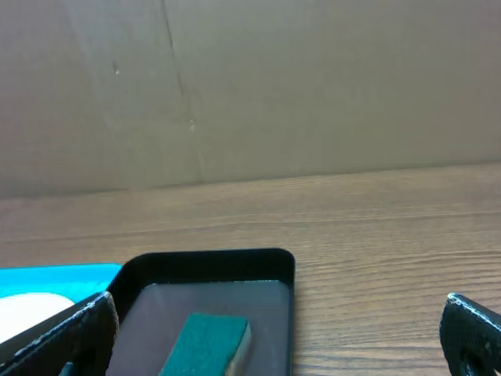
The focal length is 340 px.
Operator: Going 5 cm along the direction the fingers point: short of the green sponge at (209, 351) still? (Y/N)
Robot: Y
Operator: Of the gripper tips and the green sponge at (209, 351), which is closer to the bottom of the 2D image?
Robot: the green sponge at (209, 351)
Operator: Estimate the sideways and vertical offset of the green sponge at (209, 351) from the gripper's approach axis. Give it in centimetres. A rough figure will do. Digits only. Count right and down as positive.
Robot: -5, 16
